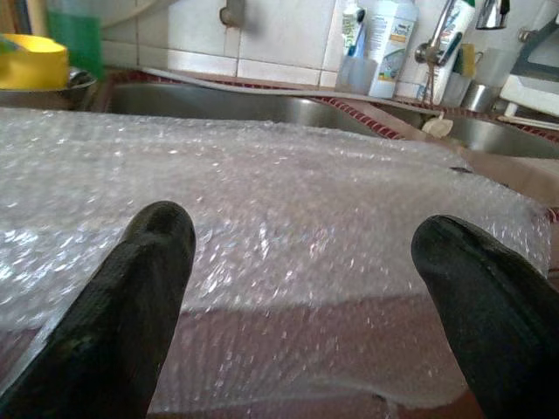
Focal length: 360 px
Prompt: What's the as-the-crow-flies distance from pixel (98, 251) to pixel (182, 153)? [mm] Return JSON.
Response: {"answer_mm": 106}

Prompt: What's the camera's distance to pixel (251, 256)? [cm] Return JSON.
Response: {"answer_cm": 21.8}

